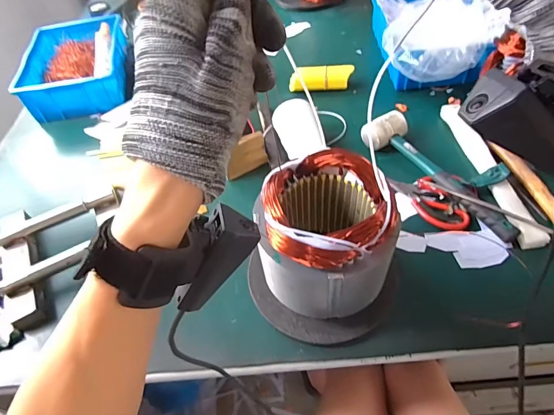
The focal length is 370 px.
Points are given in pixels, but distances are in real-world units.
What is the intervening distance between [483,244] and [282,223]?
0.324m

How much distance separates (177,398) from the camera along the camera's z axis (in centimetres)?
103.5

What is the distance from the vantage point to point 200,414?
103.7cm

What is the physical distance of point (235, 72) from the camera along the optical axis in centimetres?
17.5

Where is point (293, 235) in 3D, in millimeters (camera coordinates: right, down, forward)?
(16, 27, 360)

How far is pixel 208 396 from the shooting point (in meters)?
1.067

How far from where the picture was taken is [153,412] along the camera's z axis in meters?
1.067

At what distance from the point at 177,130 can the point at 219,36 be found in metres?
0.048

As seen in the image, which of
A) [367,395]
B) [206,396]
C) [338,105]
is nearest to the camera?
[367,395]

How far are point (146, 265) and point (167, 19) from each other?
115 mm

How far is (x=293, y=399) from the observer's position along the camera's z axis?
105.7 centimetres

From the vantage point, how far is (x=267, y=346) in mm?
472

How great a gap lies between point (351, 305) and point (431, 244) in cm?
17.8

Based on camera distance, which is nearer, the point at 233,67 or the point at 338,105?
the point at 233,67

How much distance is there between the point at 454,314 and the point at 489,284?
63 millimetres

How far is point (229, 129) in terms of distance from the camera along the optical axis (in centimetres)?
18.0

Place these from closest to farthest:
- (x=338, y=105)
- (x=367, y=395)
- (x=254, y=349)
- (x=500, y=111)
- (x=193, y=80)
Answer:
(x=193, y=80) < (x=500, y=111) < (x=254, y=349) < (x=367, y=395) < (x=338, y=105)

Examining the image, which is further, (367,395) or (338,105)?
(338,105)

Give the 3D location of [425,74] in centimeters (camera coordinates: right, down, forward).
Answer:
(25.8, -23.2, 65.2)

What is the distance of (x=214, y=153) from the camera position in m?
0.177

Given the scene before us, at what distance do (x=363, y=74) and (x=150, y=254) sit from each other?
72.4 centimetres

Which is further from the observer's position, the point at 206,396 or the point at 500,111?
the point at 206,396

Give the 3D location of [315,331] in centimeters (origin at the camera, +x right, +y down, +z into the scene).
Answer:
(4.7, 15.1, 45.6)
